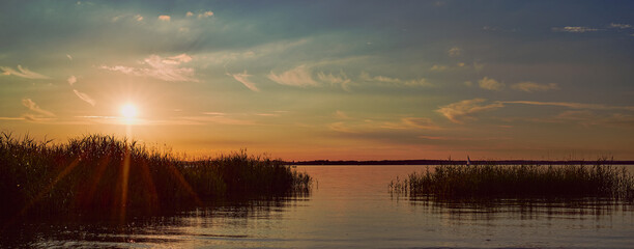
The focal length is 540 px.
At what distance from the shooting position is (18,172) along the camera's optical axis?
23031mm

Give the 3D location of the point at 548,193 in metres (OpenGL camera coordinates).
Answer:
(15.61, -4.65, -36.59)

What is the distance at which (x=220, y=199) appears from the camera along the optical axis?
32.8m

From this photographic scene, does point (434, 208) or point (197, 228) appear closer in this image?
point (197, 228)

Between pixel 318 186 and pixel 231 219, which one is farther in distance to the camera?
pixel 318 186

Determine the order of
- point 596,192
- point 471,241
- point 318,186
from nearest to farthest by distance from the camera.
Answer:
1. point 471,241
2. point 596,192
3. point 318,186

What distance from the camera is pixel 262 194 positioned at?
37406 mm

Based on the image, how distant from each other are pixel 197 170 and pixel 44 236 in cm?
2001

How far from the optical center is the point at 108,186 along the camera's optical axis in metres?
26.7

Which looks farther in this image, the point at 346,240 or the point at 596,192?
the point at 596,192

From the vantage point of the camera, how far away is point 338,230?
19453 millimetres

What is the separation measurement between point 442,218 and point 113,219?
13599mm

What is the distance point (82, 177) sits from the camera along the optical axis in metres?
25.8

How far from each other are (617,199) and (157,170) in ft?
90.5

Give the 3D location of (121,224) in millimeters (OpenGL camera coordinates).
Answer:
(-7326, -3750, -20359)

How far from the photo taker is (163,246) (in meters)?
15.8

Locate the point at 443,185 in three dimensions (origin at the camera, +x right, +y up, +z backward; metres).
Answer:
(8.61, -4.11, -36.81)

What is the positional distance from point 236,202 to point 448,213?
11929mm

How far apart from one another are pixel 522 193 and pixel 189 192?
21981mm

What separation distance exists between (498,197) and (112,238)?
24161mm

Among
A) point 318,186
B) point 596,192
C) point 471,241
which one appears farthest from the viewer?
point 318,186

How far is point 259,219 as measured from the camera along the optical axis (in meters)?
22.6

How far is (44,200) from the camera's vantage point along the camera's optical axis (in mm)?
23016
